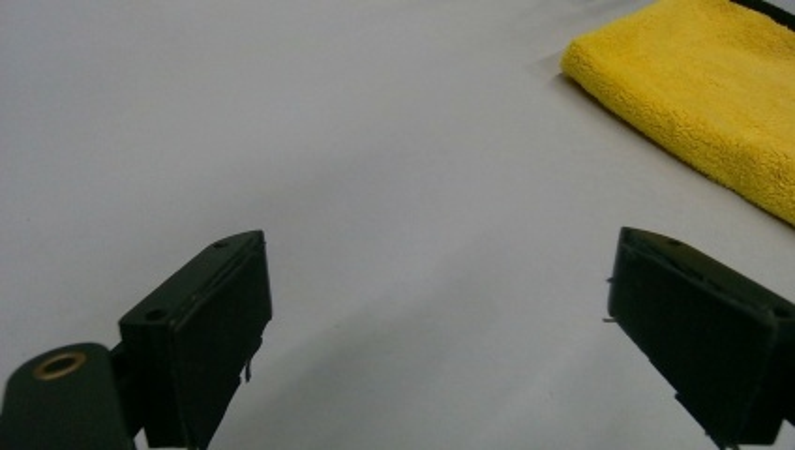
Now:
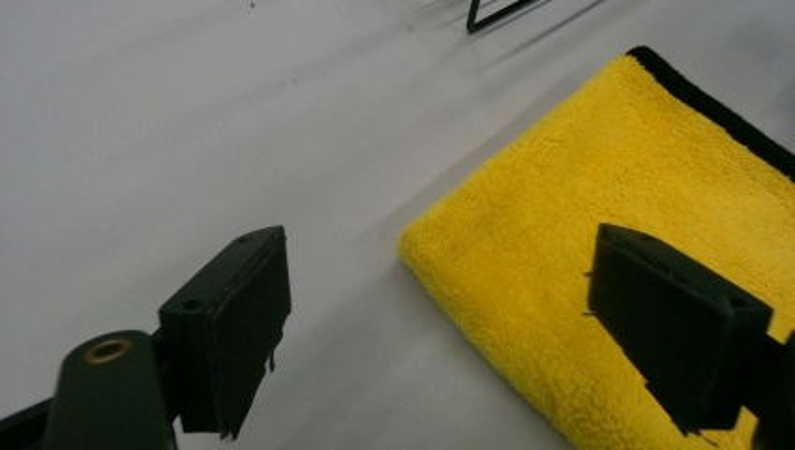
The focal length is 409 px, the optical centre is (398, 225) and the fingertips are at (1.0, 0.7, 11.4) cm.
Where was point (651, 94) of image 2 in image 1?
[715, 3]
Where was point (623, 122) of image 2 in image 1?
[696, 17]
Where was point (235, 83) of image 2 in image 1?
out of view
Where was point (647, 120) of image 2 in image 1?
[713, 18]
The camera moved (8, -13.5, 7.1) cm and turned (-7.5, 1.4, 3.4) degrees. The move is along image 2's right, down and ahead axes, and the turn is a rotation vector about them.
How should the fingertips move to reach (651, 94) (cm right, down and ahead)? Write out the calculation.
Match in image 1: (715, 3)
Lens distortion: small
Corrected for the turn = (715, 3) rotated by (7.5, -1.4, -3.4) degrees = (710, -87)
Parallax in y = -87 - 94 = -181 px
Pixels from centre = -87 - 225 = -312 px
Depth = (focal length * move down - pixels from centre * move ahead) / parallax = (409 * (-13.5) - (-312) * 7.1) / (-181) = (-5521.5 - (-2215.2)) / (-181) = -3306.3 / (-181) = 18.3 cm
Right of the camera ~ 11.5 cm
Down from the camera ~ -5.9 cm
Offset = (right, down, depth) - fingertips = (11.5, -5.9, 18.3) - (1.0, 0.7, 11.4) = (10.5, -6.6, 6.9) cm
Between the fingers? no
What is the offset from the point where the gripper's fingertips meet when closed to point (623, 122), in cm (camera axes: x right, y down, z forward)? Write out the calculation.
Match in image 1: (696, 17)
Lens distortion: small
Corrected for the turn = (696, 17) rotated by (7.5, -1.4, -3.4) degrees = (690, -70)
Parallax in y = -70 - 122 = -192 px
Pixels from centre = -70 - 225 = -295 px
Depth = (focal length * move down - pixels from centre * move ahead) / parallax = (409 * (-13.5) - (-295) * 7.1) / (-192) = (-5521.5 - (-2094.5)) / (-192) = -3427 / (-192) = 17.8 cm
Right of the camera ~ 9.9 cm
Down from the camera ~ -4.5 cm
Offset = (right, down, depth) - fingertips = (9.9, -4.5, 17.8) - (1.0, 0.7, 11.4) = (8.9, -5.2, 6.4) cm
Between the fingers? no
